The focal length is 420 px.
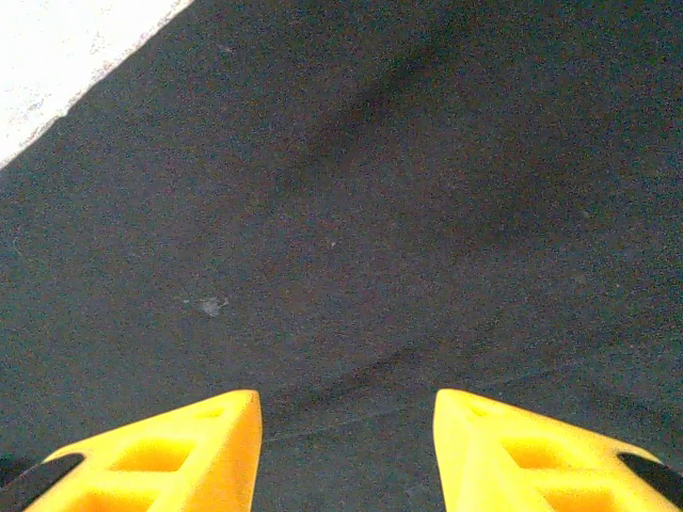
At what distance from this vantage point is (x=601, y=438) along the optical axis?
6.8 centimetres

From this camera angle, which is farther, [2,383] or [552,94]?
[2,383]

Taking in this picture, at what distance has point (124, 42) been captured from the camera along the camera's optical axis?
0.139m

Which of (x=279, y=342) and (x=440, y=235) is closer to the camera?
(x=440, y=235)

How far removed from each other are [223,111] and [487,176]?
3.43 inches

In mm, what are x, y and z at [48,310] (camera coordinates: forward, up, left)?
(197, -28, 142)

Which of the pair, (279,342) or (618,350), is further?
(279,342)

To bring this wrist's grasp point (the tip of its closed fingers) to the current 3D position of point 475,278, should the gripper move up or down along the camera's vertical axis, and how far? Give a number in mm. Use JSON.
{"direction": "up", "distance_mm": 27}

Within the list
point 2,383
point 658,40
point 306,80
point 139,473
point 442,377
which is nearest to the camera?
point 139,473

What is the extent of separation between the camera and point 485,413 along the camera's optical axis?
78mm

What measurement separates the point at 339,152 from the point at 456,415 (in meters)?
0.085

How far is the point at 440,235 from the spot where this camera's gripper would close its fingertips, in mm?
63

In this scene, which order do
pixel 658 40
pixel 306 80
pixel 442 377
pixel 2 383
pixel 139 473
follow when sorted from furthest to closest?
pixel 2 383
pixel 442 377
pixel 306 80
pixel 658 40
pixel 139 473

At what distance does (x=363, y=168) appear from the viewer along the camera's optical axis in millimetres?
132

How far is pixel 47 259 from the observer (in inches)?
7.28

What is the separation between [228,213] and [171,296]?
0.049 metres

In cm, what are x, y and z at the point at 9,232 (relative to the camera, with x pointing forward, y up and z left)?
(18.6, 0.9, 15.2)

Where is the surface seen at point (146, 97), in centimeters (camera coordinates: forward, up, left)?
(14.4, 5.4, 6.9)

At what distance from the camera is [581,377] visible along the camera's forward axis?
0.135 metres

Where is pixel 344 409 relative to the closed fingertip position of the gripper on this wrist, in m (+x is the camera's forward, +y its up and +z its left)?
(0.074, -0.028, 0.001)

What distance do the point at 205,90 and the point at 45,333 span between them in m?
0.153

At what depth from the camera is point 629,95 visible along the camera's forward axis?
0.106 meters

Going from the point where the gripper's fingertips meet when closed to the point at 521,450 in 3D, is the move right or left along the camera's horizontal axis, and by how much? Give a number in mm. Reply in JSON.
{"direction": "right", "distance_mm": 30}

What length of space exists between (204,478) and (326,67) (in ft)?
0.360

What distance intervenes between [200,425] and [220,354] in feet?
0.352

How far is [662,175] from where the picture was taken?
0.110 metres

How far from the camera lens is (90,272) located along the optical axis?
180mm
